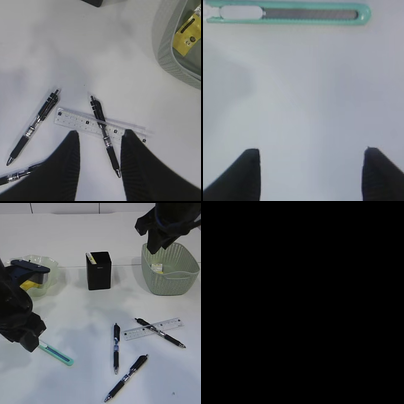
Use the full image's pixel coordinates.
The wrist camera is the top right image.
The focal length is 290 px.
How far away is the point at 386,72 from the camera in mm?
231

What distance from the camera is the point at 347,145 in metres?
0.248

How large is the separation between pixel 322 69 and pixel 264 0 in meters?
0.066

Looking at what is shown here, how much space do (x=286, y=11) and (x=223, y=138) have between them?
4.42 inches

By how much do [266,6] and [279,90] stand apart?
0.208 ft

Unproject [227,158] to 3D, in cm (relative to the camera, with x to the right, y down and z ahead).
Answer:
(-6.3, 4.7, 24.5)

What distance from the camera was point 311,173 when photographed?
253 millimetres

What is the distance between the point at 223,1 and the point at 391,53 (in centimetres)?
12.9

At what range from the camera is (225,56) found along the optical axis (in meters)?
0.220

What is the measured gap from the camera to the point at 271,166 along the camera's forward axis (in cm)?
24.9

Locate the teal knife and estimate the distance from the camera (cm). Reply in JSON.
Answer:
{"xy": [277, 12], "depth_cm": 20.7}

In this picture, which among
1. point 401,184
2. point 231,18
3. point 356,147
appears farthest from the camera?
point 356,147

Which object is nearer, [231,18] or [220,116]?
[231,18]

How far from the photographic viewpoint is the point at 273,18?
0.208 m

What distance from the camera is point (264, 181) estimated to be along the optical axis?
25.3cm

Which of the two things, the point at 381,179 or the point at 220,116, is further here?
the point at 220,116

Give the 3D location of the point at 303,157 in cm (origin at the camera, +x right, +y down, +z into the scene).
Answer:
(0.0, 4.7, 24.8)

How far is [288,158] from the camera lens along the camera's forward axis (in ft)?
0.814
